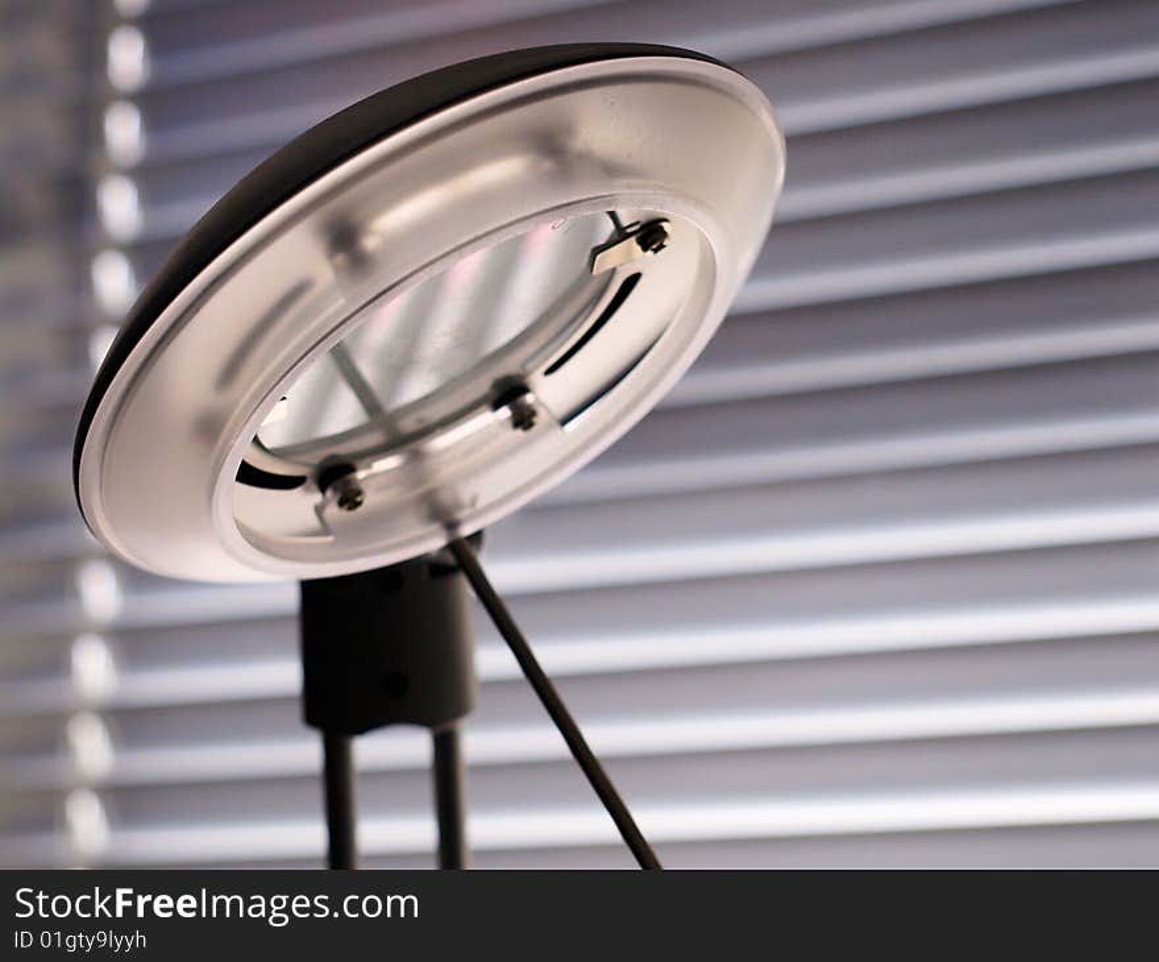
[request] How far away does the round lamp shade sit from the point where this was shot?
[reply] 10.8 in
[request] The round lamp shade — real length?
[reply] 5.1 in
